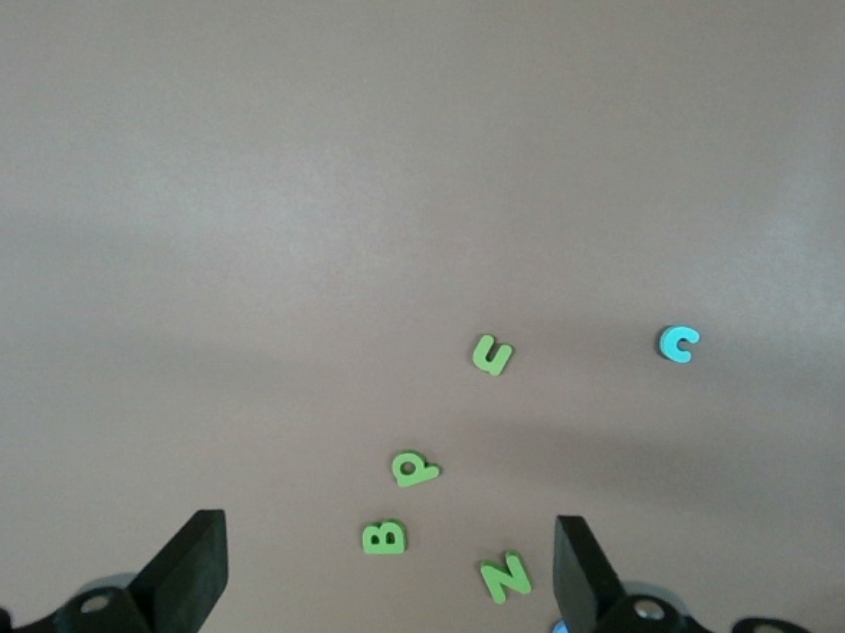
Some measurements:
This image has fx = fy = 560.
What two moves in the plane at right angles to the fingers would put the TCP in line with the green letter seen at column 497, row 577? (Unit: m) Answer: 0.063 m right; 0.142 m down
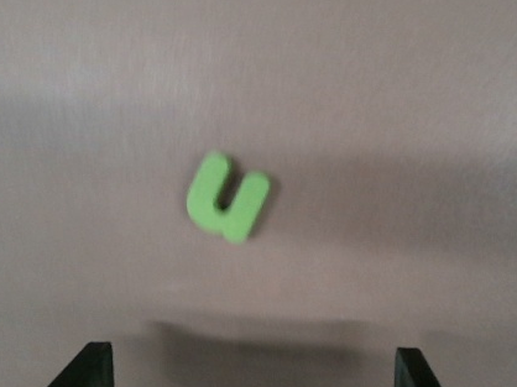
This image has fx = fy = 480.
What two moves in the plane at right angles to the fingers would put the TCP in line with the chunky green foam letter seen at column 233, row 220? (Unit: m) Answer: 0.006 m left; 0.052 m up
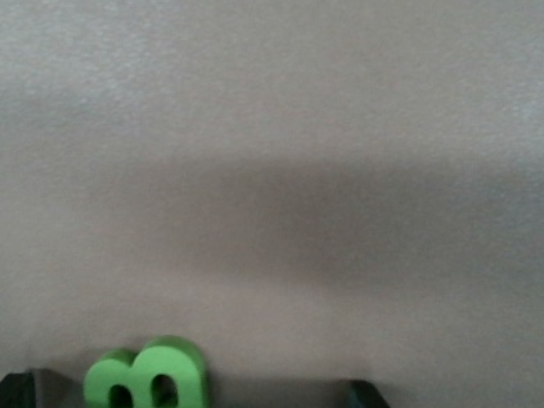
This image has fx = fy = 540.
What two moves in the plane at right angles to the fingers would put the TCP in line with the chunky green foam letter seen at column 147, row 394? (Unit: m) Answer: 0.010 m left; 0.015 m up
